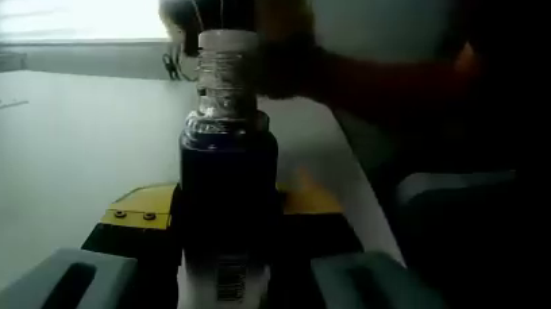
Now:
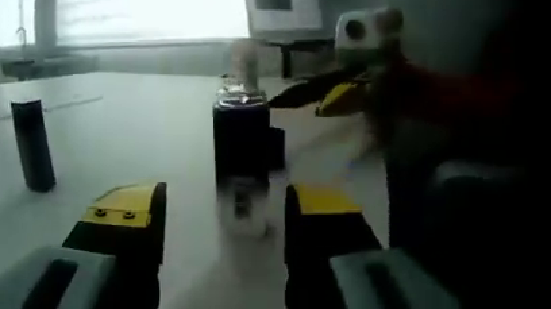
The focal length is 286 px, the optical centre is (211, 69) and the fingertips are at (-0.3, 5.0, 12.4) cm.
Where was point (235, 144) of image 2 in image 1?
[215, 203]
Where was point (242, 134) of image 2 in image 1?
[223, 187]
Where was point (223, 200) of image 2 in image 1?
[198, 281]
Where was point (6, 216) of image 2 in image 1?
out of view
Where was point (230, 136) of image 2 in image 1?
[204, 189]
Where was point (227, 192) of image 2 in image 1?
[202, 269]
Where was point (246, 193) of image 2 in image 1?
[236, 274]
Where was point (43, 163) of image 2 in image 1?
out of view
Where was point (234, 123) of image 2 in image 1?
[209, 167]
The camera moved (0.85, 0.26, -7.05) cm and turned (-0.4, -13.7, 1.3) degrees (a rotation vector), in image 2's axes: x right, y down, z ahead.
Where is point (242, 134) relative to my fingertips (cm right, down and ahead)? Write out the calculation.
Match in image 1: (223, 187)
Lens distortion: small
Corrected for the turn = (223, 187) rotated by (0.4, 13.7, -1.3) degrees = (296, 188)
Parallax in x = 296 - 242 = 54 px
Pixels from centre = 296 - 211 = 85 px
Depth = (focal length * move right - pixels from centre * move ahead) / parallax = (286 * 0.85 - 85 * (-7.05)) / 54 = (243.1 - (-599.25)) / 54 = 842.35 / 54 = 15.6 cm
Right of the camera = (x - centre x) * depth / focal length = (242 - 211) * 15.6 / 286 = 1.7 cm
Down from the camera = (y - centre y) * depth / focal length = (134 - 69) * 15.6 / 286 = 3.5 cm
From the fingertips = (right, down, depth) - fingertips = (1.7, 3.5, 15.6) - (-0.3, 5.0, 12.4) = (2.0, -1.5, 3.2) cm
Between the fingers? no
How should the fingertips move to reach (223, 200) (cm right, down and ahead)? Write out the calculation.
Match in image 1: (198, 281)
Lens distortion: too large to triangulate
Estimated depth: about 15.5 cm
Right of the camera: about 0.7 cm
Down from the camera: about 7.7 cm
From the fingertips = (right, down, depth) - fingertips = (0.7, 7.7, 15.5) - (-0.3, 5.0, 12.4) = (1.0, 2.7, 3.1) cm
Between the fingers? no
